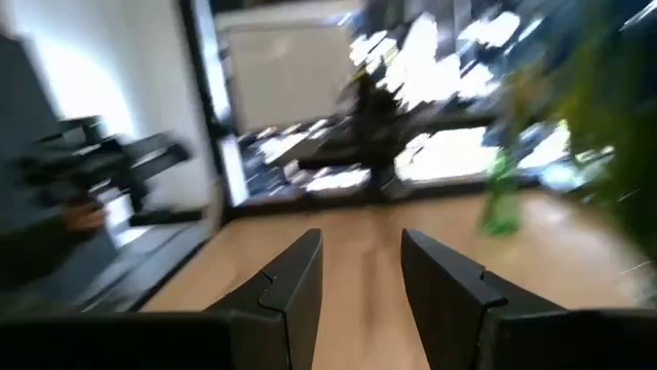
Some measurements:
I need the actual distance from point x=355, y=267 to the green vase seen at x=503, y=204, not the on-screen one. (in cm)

approx. 27.8cm

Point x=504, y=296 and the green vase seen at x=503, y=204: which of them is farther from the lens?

the green vase seen at x=503, y=204

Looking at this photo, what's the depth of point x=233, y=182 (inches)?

approx. 31.0in

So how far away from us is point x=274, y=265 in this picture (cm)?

approx. 7.7cm

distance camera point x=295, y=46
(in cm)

approx. 293.4cm

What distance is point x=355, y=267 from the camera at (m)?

approx. 0.504m

